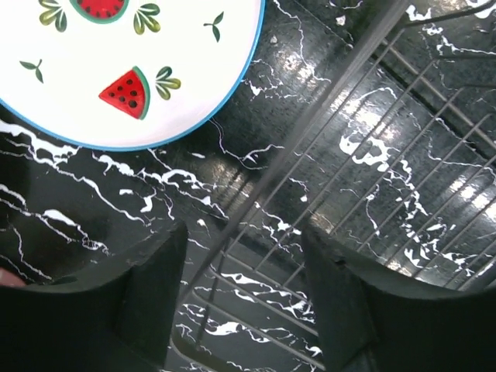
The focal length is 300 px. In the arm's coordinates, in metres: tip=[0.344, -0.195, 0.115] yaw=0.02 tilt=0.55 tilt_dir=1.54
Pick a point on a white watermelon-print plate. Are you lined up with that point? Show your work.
White watermelon-print plate: at (118, 75)
Spot straight below the gripper: (242, 172)
Error right in the image ≈ -0.089 m
Error up in the image ≈ 0.074 m
Image right, in the arm's axes = (cos(yaw), sin(yaw)) = (cos(0.02), sin(0.02)) = (1.000, 0.020)
Image up, in the arm's axes = (-sin(yaw), cos(yaw)) = (-0.020, 1.000)
Move = error right * image right + error up * image up = -0.089 * (1.000, 0.020) + 0.074 * (-0.020, 1.000) = (-0.090, 0.072) m
Target = tip + move = (0.344, -0.195) + (-0.090, 0.072) = (0.254, -0.123) m
Length of the move = sqrt((-0.090)^2 + 0.072^2) = 0.115 m
Lined up (within 0.02 m)? 0.115 >= 0.02, so no
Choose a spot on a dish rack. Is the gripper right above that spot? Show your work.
Dish rack: at (376, 54)
Spot straight below the gripper: (242, 172)
Error right in the image ≈ 0.097 m
Error up in the image ≈ 0.092 m
Image right, in the arm's axes = (cos(yaw), sin(yaw)) = (cos(0.02), sin(0.02)) = (1.000, 0.020)
Image up, in the arm's axes = (-sin(yaw), cos(yaw)) = (-0.020, 1.000)
Move = error right * image right + error up * image up = 0.097 * (1.000, 0.020) + 0.092 * (-0.020, 1.000) = (0.095, 0.094) m
Target = tip + move = (0.344, -0.195) + (0.095, 0.094) = (0.439, -0.101) m
Length of the move = sqrt(0.095^2 + 0.094^2) = 0.134 m
Lined up (within 0.02 m)? 0.134 >= 0.02, so no
